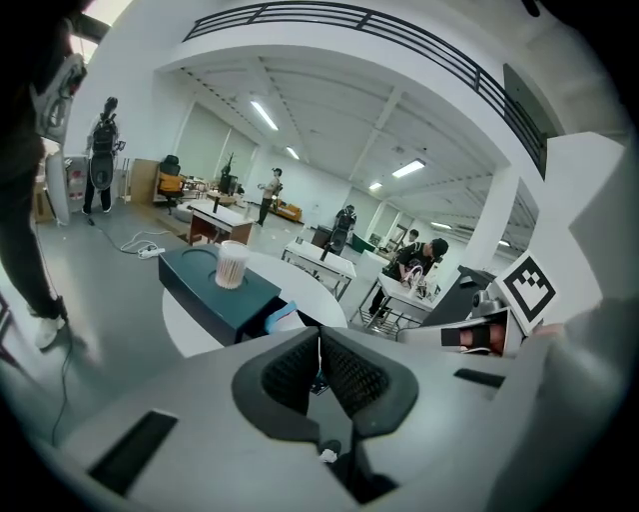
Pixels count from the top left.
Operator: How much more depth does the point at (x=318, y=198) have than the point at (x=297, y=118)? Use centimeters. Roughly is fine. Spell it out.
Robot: two hundred fifty centimetres
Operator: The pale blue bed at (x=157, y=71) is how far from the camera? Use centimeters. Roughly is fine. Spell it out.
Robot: not in view
